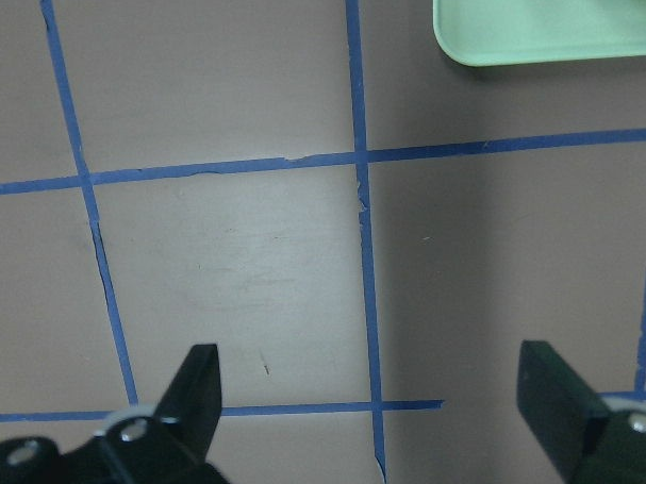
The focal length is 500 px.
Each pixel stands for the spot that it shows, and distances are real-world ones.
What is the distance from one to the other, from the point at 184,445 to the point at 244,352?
14.36 inches

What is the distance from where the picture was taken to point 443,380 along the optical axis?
46.0 centimetres

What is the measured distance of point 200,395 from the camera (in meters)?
0.124

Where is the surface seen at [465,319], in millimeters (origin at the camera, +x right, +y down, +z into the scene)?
(127, 69, 441)

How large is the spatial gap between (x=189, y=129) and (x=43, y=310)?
228 mm

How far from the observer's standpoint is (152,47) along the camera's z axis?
39.6cm

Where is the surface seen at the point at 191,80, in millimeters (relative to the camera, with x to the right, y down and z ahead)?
(-106, -130, 401)

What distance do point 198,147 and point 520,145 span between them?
263 mm

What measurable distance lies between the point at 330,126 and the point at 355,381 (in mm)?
235

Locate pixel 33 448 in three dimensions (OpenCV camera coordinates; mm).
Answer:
(-55, 39, 95)

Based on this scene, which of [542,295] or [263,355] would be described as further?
[263,355]

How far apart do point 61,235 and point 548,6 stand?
444 mm

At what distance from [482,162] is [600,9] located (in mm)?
138

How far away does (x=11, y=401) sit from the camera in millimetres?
507

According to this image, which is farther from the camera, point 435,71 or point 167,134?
point 167,134

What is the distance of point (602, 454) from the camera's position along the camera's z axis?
0.088 m

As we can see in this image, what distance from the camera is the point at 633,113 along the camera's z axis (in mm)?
381

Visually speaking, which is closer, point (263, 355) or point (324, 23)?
point (324, 23)

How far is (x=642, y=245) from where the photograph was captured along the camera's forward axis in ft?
1.344

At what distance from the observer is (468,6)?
0.368m

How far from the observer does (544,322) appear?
0.436 metres
